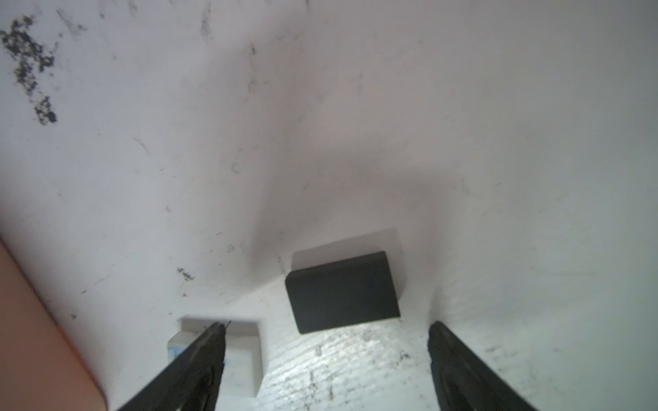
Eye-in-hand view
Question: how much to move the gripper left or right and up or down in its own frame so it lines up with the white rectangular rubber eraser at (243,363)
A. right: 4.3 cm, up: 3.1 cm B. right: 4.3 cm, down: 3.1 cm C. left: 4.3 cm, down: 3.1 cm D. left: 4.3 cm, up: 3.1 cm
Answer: C. left: 4.3 cm, down: 3.1 cm

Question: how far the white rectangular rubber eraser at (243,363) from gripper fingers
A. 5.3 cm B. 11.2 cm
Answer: A. 5.3 cm

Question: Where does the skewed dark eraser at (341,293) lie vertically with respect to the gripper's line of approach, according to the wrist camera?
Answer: Up: 1.4 cm.

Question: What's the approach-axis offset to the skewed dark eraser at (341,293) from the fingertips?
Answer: 0.8 cm.

